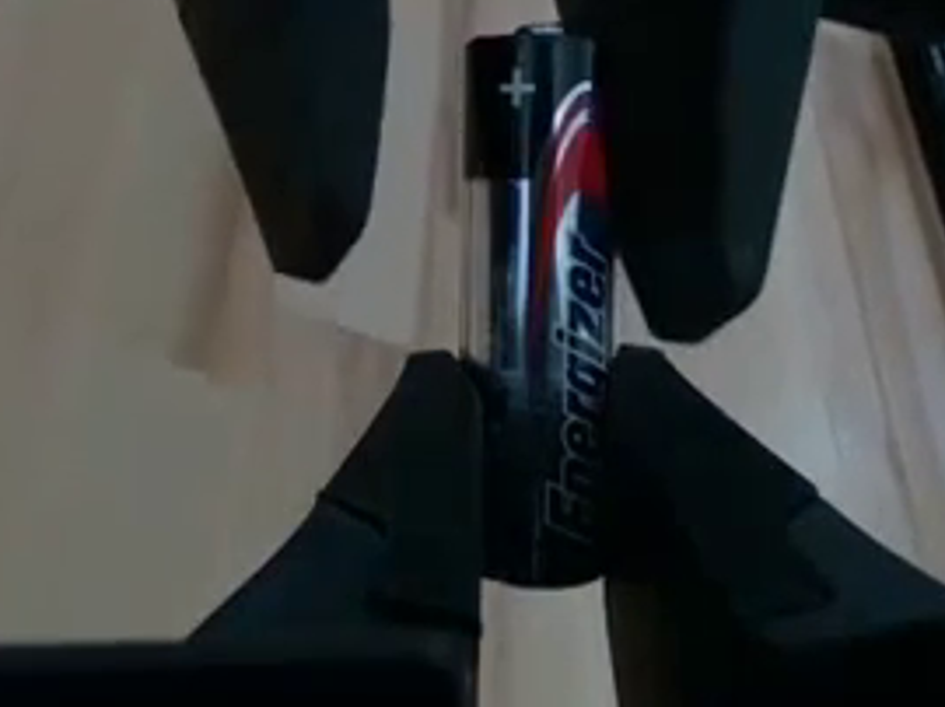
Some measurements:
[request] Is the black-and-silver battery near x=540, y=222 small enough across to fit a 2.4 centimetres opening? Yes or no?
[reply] yes
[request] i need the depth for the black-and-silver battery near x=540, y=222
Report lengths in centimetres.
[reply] Roughly 9.9 centimetres from the viewpoint.
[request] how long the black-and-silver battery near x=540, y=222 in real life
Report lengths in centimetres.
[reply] Maybe 4.7 centimetres.
